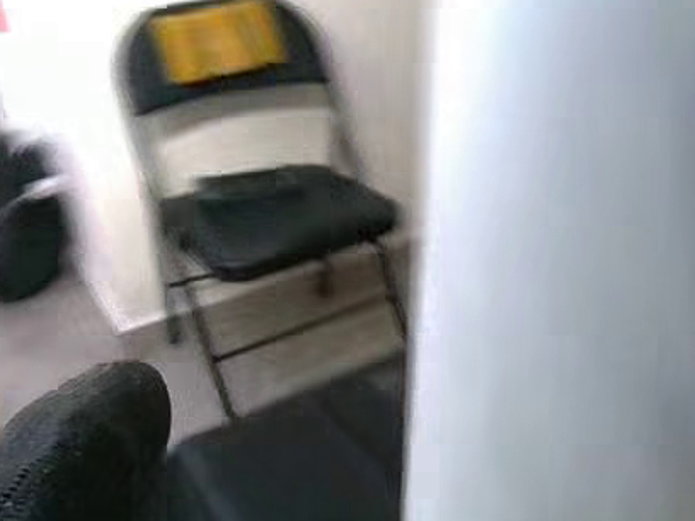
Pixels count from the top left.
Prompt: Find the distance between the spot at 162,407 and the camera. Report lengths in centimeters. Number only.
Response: 9.5

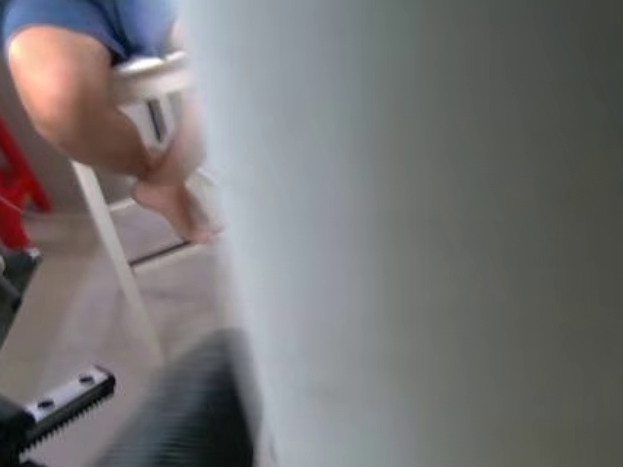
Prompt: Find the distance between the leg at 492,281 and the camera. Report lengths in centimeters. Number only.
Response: 5.2

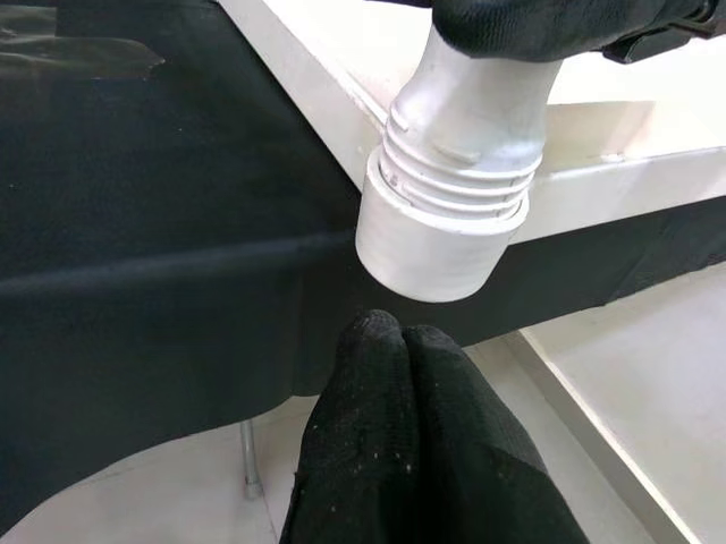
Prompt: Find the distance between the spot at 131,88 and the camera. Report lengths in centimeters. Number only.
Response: 26.4

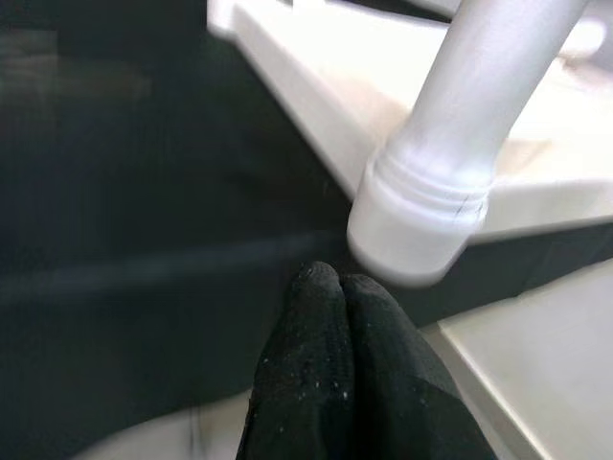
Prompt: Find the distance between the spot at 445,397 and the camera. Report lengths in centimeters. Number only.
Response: 6.0

